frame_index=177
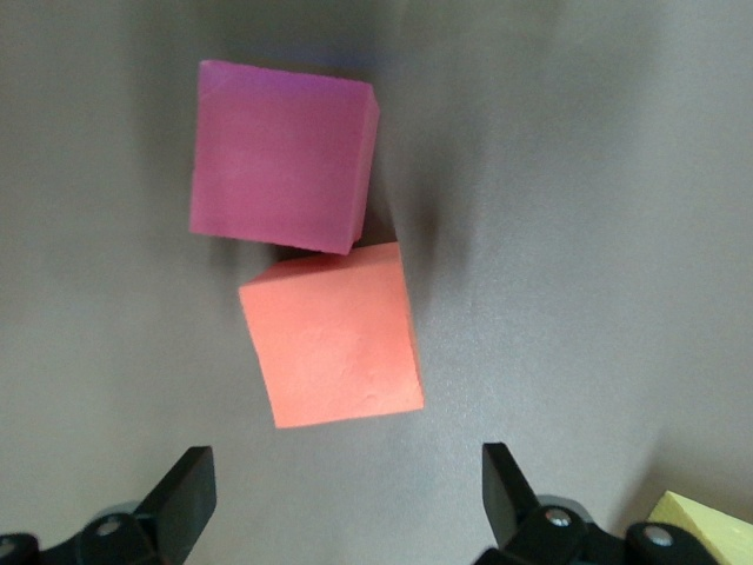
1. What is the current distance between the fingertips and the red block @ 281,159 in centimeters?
about 10.6 centimetres
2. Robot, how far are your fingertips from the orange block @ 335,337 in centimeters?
about 4.1 centimetres
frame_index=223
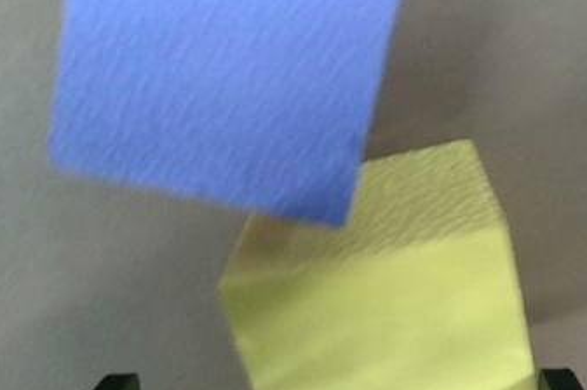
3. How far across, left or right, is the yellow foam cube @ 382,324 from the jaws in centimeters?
1.0 centimetres right
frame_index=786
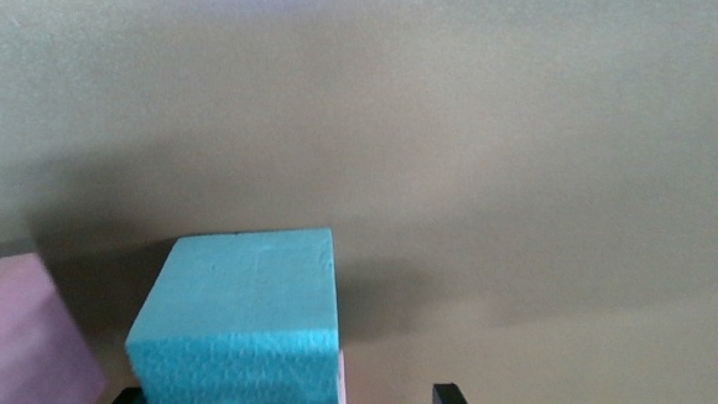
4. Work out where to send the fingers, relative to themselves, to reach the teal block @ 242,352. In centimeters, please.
1.3 centimetres left; 2.5 centimetres up; 2.7 centimetres back
